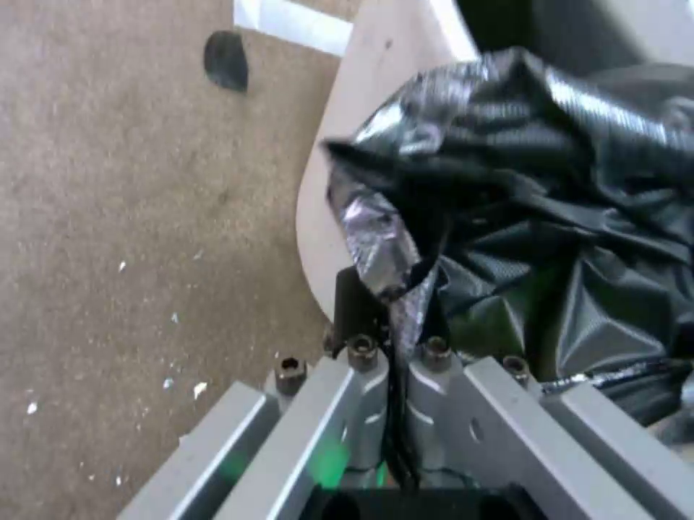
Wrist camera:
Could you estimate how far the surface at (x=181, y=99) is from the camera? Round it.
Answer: Its depth is about 36 centimeters.
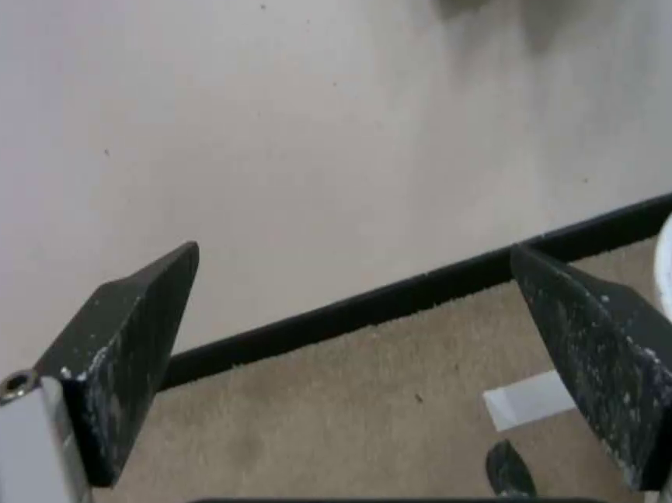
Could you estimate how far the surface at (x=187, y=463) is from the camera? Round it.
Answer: Its depth is about 58 centimeters.
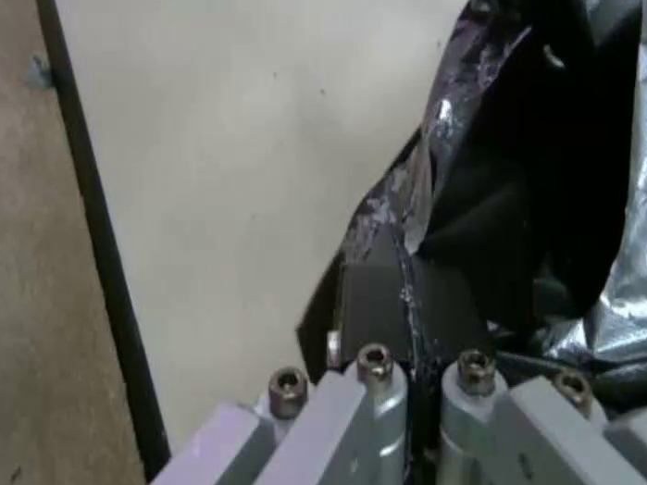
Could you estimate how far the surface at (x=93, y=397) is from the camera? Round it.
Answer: Its depth is about 64 centimeters.
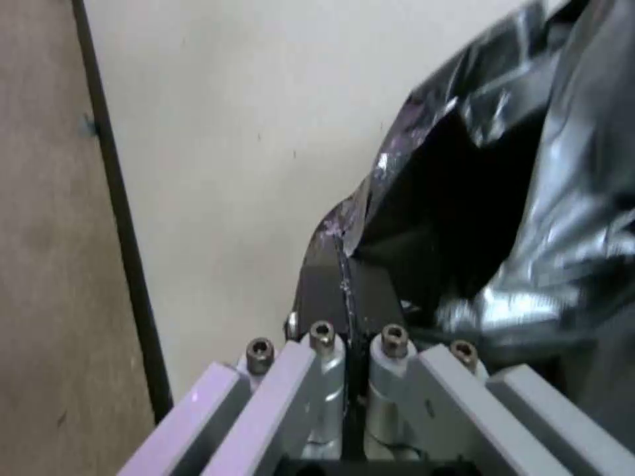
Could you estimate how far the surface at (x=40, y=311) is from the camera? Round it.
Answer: Its depth is about 54 centimeters.
